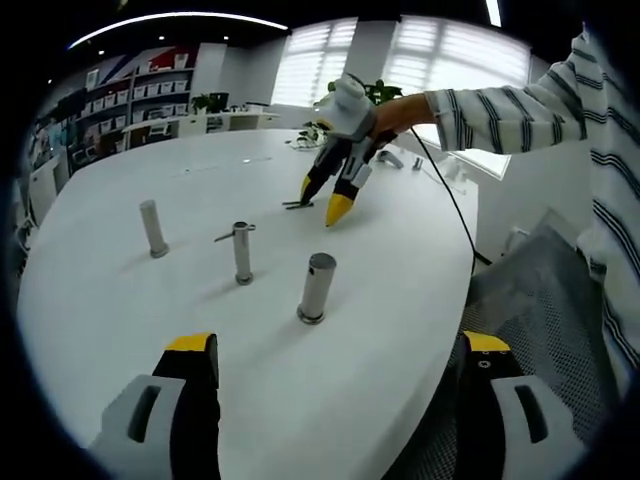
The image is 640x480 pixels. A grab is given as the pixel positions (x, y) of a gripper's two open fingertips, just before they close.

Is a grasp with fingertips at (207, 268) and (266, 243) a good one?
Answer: Yes

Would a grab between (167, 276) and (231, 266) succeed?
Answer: No

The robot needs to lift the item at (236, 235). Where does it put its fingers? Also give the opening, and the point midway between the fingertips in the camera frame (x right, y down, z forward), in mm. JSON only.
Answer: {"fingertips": [[228, 239], [252, 272]], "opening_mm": 52, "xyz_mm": [-86, 10, 178]}

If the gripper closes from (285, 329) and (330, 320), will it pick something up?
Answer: No

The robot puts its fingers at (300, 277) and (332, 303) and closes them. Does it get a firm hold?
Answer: Yes

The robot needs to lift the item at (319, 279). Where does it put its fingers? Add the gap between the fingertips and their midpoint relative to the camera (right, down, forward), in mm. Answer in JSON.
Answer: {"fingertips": [[291, 283], [341, 295]], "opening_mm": 41, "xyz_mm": [-14, 37, 164]}

